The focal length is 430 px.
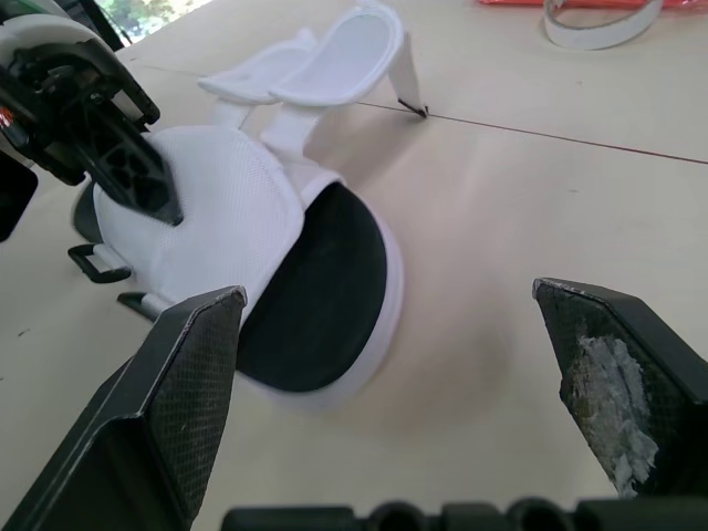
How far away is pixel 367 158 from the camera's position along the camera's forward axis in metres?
0.293

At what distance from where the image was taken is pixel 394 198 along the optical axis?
25.7cm

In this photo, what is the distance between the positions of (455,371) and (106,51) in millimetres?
208

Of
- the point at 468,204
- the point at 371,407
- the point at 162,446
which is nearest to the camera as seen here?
the point at 162,446

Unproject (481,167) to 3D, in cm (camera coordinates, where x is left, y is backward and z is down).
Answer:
(-7.7, -25.9, -5.9)

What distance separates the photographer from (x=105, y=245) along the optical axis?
0.702 ft

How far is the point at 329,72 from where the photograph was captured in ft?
0.696

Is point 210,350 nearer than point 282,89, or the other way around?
point 210,350

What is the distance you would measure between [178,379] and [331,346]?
113 mm

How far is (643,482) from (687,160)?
227 millimetres

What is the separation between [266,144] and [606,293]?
0.571ft

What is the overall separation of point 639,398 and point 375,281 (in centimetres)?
12.4

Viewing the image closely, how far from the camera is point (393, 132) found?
1.009ft

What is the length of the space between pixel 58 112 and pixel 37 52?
28 millimetres

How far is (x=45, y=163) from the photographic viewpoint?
0.646 ft

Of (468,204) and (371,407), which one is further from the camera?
(468,204)

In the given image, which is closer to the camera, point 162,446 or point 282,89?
point 162,446

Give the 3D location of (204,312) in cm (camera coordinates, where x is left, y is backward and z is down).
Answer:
(2.7, -7.9, 0.8)

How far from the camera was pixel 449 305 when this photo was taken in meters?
0.193

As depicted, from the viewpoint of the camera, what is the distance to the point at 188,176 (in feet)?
0.602

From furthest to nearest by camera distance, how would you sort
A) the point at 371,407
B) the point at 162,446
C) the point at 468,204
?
the point at 468,204
the point at 371,407
the point at 162,446

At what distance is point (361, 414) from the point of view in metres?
0.168

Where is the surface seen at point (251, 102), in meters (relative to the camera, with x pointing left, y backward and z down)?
(0.052, -0.217, -0.083)
